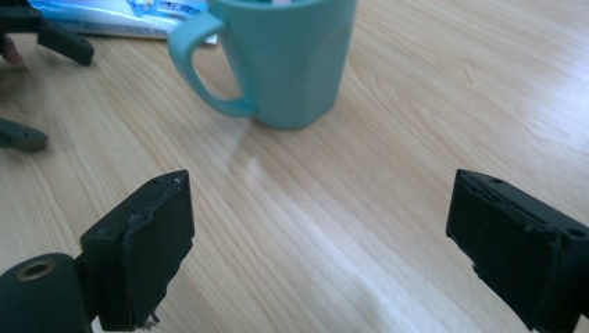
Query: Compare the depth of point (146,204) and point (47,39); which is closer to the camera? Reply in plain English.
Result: Weighing point (146,204) against point (47,39) for camera distance, the nearer is point (146,204).
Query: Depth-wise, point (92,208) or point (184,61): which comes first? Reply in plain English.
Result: Between point (92,208) and point (184,61), the one closer to the camera is point (184,61).
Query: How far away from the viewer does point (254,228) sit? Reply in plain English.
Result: From the lens, point (254,228) is about 18.8 centimetres away.
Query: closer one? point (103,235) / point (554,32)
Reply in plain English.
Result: The nearer to the camera, of point (103,235) and point (554,32), is point (103,235).
